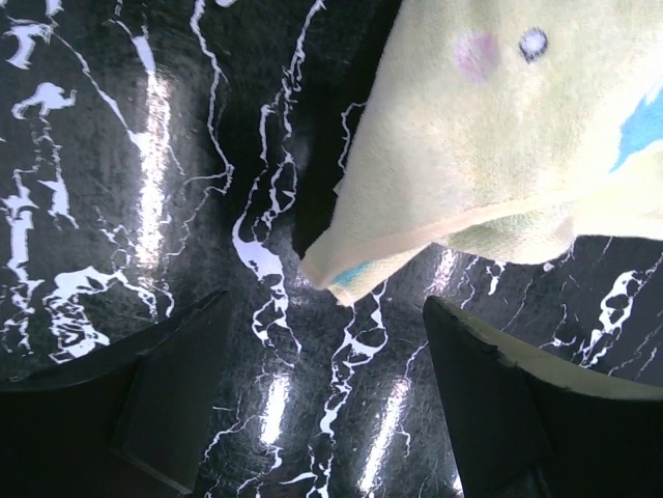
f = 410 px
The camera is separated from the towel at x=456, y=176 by 14.3 cm.
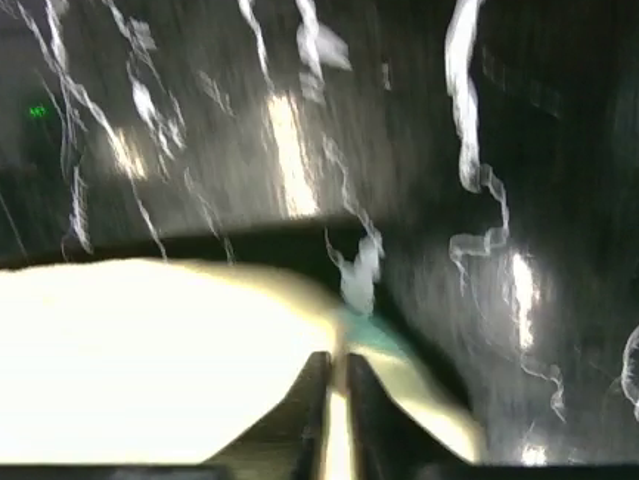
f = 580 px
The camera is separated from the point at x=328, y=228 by 17.7 cm.
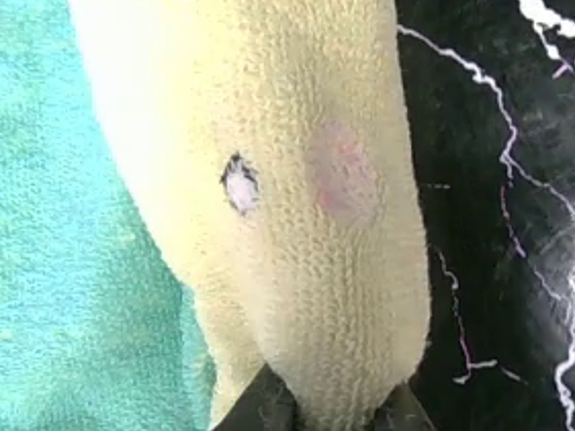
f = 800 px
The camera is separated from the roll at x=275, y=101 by 11.8 cm.
